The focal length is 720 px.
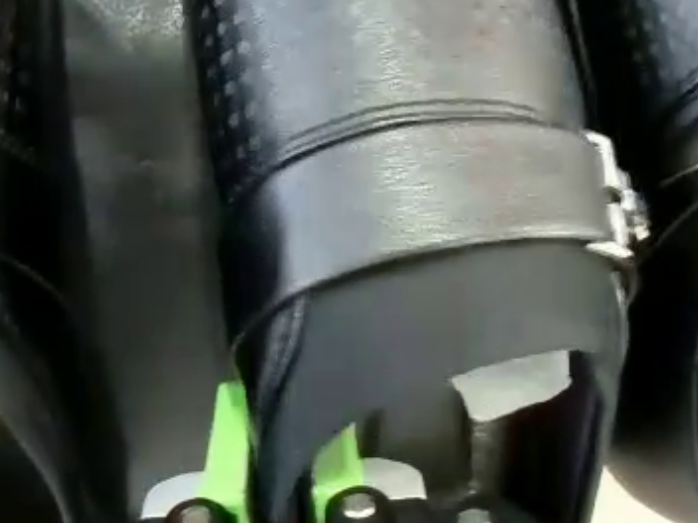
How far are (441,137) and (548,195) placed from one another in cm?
1.9

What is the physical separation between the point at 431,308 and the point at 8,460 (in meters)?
0.13

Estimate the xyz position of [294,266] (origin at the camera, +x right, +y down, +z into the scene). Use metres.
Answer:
(-0.008, 0.001, 0.107)

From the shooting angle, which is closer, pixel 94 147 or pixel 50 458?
pixel 50 458

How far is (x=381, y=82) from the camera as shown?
108 mm

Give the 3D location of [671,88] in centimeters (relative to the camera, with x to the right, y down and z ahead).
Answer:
(7.8, -4.0, 15.7)

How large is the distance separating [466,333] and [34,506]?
140 mm

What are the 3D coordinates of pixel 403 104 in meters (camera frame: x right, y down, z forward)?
(0.008, -0.024, 0.107)

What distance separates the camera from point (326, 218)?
0.347 feet

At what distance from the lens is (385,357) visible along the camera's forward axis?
102mm

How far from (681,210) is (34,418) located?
0.14 metres

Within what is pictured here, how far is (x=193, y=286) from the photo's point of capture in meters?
0.20

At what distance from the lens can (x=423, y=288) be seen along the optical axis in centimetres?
10.2

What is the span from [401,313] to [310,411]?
0.02m

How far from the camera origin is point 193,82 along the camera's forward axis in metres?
0.18

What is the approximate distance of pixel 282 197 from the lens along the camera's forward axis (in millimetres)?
110

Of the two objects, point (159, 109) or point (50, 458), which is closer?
point (50, 458)

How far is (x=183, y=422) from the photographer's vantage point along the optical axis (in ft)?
0.70

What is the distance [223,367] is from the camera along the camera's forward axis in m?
0.21

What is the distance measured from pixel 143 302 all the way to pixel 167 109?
0.184 ft

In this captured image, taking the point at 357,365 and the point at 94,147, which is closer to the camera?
the point at 357,365
